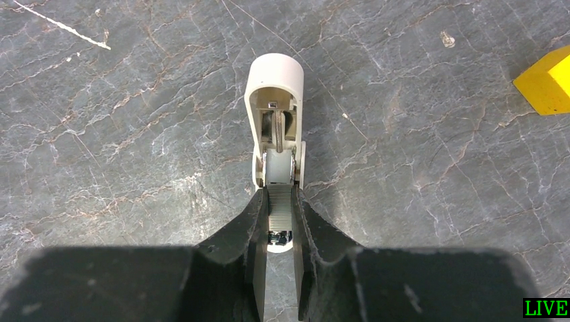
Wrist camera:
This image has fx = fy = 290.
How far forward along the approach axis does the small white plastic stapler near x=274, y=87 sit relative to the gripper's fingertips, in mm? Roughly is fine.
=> 15
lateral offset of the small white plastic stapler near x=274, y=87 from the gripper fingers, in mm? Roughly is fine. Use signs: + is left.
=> 2
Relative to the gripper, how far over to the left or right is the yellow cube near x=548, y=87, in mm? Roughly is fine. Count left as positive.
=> -134
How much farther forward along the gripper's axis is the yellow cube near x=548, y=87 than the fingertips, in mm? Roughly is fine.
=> 38
